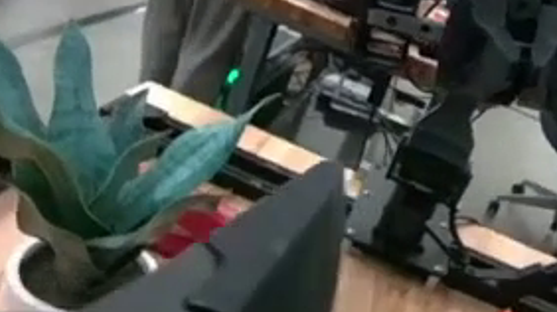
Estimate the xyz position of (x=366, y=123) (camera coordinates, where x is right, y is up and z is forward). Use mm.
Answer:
(381, 140, 2752)

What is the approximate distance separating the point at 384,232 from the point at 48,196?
0.43m

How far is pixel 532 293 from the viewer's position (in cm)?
72.3

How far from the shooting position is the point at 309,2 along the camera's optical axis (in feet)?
6.08

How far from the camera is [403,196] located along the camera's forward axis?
734 millimetres

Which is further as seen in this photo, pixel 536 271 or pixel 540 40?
pixel 536 271

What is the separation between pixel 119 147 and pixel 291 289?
41.8 centimetres

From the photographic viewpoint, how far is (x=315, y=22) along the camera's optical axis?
1.78 metres

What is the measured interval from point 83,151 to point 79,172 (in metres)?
0.02

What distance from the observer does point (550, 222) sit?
3075 mm

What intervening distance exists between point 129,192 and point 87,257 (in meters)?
0.05

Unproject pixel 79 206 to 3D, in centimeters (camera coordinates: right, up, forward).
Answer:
(-11.3, -2.8, 41.4)

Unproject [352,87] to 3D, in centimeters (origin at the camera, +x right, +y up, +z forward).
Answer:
(34.7, 31.6, 296.9)

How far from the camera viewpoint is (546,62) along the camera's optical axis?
1.171 ft

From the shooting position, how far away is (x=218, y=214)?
636 millimetres

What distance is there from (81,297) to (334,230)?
1.341 feet

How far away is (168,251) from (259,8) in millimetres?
1286

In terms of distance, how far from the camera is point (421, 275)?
74.1 cm

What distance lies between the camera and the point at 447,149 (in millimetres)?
687
